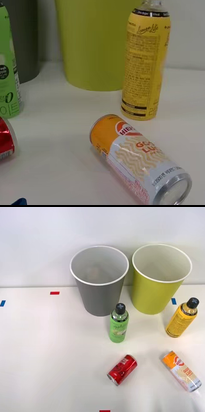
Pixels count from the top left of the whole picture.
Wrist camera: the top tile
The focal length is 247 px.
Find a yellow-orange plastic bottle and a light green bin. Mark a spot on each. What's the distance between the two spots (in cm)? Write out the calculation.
Yellow-orange plastic bottle: at (146, 53), depth ~ 35.3 cm
Light green bin: at (98, 18), depth ~ 42.8 cm
Gap in the image plane ~ 11.4 cm
Depth gap = 42.8 - 35.3 = 7.5 cm
Total distance = sqrt(gap in the image plane**2 + depth gap**2) = sqrt(11.4**2 + 7.5**2) = 13.6 cm
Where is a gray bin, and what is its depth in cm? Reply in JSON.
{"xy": [13, 12], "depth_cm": 43.6}
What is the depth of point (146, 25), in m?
0.334
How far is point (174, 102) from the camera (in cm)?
49.0
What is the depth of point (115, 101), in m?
0.471
